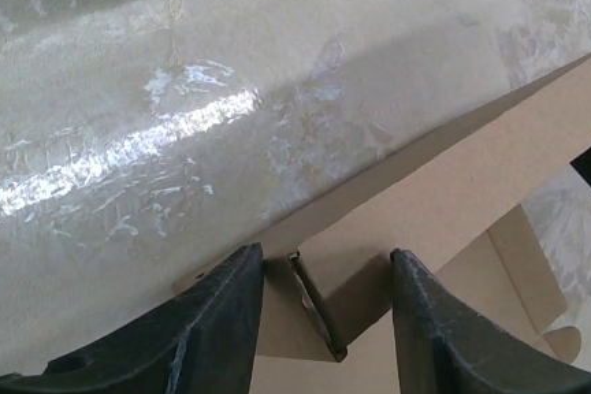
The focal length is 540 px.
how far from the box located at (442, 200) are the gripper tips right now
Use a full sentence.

The distance separating the box located at (442, 200) from the fingertips is 41 millimeters.

